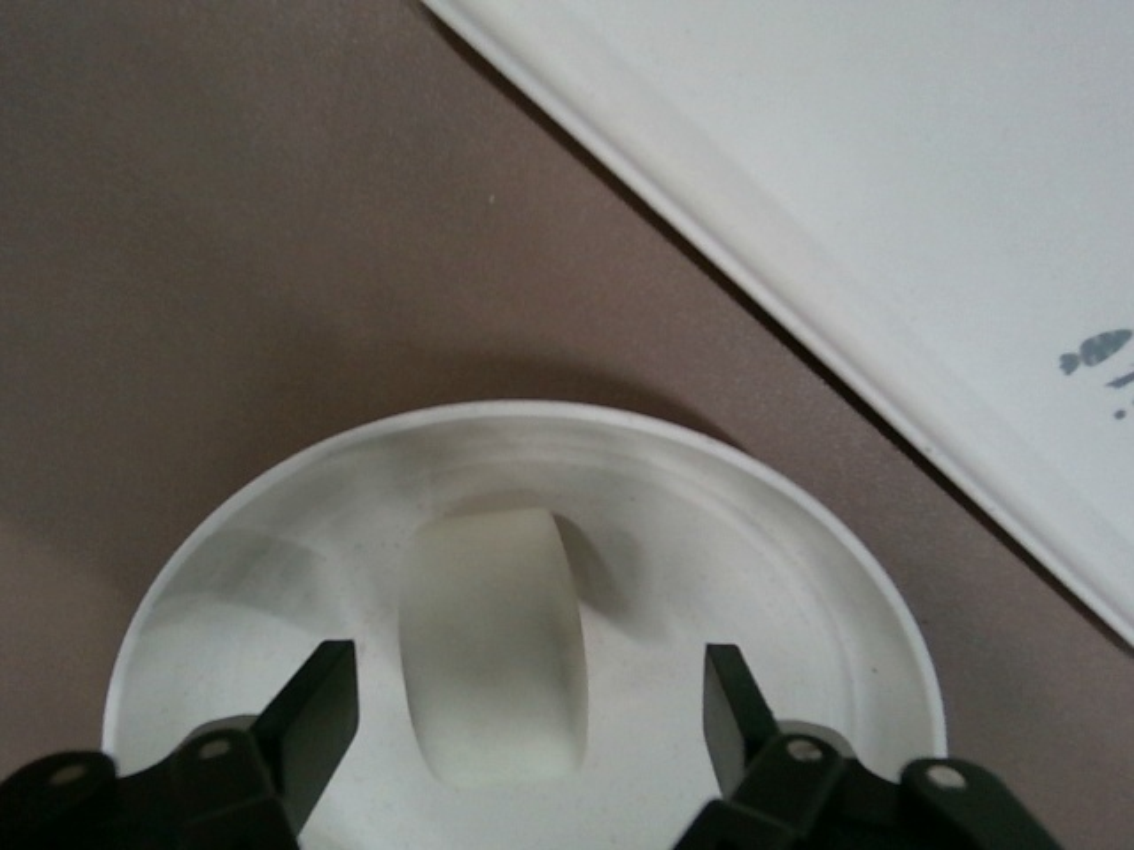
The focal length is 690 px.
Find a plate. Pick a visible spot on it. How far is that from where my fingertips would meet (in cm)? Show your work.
Where the fingertips would meet: pixel (529, 692), depth ~ 16.4 cm
Plate: pixel (695, 548), depth ~ 16.7 cm
Forward = object depth - fingertip depth = 16.7 - 16.4 = 0.3 cm
Right of the fingertips ~ 4.0 cm
Down from the fingertips ~ -3.4 cm
Distance = sqrt(forward**2 + right**2 + down**2) = sqrt(0.3**2 + 4.0**2 + (-3.4)**2) = 5.3 cm
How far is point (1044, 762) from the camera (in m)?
0.192
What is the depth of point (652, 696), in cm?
18.0
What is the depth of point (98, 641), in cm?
17.6
